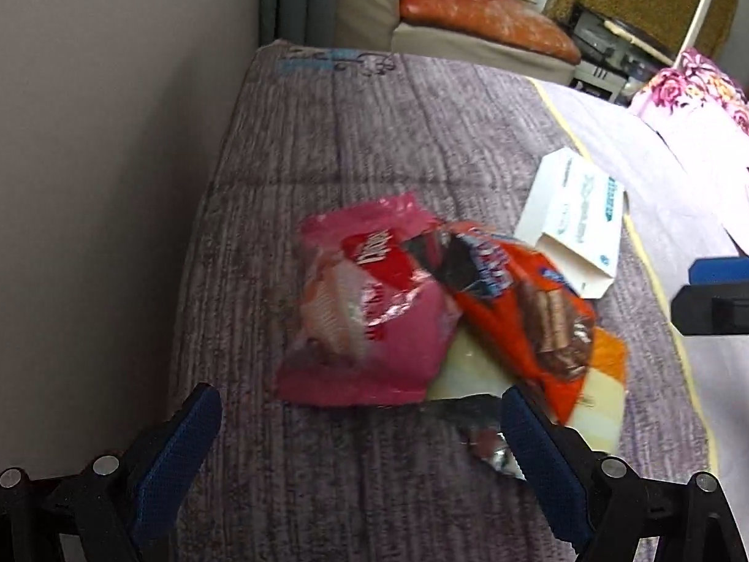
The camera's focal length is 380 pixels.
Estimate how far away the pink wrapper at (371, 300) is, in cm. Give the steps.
Actual size: about 6.4 cm
Endpoints: (303, 290), (459, 314)
Apparent size = sqrt((459 - 303)^2 + (314 - 290)^2) = 158 px
Depth = focal length * actual size / apparent size = 380 * 6.4 / 158 = 15.4 cm
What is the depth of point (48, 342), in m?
0.152
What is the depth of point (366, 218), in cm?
19.0
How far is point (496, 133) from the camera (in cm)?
30.5
